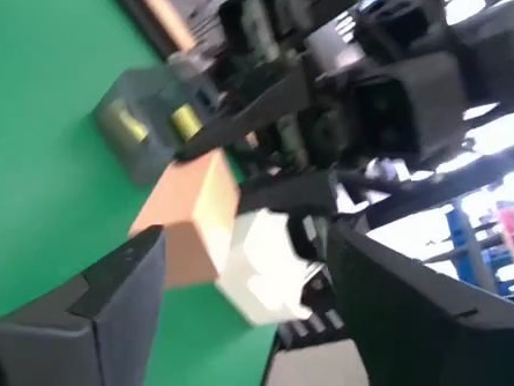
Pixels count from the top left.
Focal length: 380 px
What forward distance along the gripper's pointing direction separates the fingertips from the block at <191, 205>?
3.8 cm
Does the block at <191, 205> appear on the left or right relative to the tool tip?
left
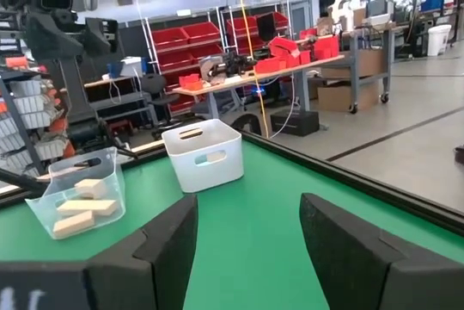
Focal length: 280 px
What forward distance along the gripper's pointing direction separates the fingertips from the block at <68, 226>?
27.1 cm
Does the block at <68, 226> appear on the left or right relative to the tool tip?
left
